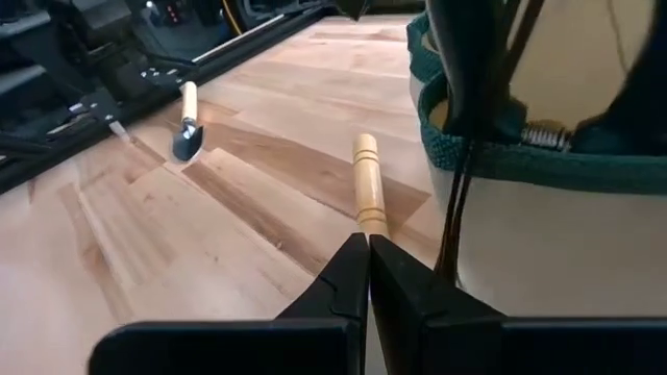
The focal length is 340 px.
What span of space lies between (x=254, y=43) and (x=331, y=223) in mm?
473

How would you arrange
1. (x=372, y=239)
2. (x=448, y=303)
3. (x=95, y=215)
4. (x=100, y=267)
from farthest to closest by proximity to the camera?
(x=95, y=215), (x=100, y=267), (x=372, y=239), (x=448, y=303)

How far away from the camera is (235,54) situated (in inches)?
21.97

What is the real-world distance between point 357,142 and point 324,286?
0.598ft

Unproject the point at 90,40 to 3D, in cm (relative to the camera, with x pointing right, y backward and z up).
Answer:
(-31.8, -42.2, 18.7)

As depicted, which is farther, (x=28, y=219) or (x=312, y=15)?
(x=312, y=15)

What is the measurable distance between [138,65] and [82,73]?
69 millimetres

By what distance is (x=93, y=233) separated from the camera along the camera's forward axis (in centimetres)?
28.4

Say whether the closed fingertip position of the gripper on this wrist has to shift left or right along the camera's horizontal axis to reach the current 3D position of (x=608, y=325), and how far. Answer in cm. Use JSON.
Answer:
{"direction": "right", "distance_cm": 1.7}

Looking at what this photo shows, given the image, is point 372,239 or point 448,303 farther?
point 372,239

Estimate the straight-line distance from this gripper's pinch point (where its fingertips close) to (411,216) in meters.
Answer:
0.098

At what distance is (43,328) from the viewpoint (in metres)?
0.215

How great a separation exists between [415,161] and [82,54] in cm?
46.1

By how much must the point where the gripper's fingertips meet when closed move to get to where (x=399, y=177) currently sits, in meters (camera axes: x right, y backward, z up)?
(0.030, -0.122, 0.025)

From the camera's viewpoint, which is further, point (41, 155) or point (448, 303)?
point (41, 155)

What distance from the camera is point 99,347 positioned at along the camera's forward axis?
0.034 metres

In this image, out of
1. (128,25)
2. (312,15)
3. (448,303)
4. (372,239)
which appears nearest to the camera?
(448,303)

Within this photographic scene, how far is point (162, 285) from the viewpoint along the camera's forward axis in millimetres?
214

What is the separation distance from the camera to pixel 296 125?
33.3cm

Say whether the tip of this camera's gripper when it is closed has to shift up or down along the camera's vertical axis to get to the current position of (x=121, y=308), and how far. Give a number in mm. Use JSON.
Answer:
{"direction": "down", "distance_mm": 58}

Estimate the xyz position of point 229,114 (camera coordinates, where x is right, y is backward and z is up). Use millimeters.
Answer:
(-133, -403, 88)

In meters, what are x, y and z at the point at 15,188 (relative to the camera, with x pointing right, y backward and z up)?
(-0.400, -0.409, -0.001)

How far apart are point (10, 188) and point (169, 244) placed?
0.325 metres

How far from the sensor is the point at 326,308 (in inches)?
2.37

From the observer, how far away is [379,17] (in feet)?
1.752

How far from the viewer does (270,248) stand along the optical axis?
0.214m

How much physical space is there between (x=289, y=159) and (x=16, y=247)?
262 millimetres
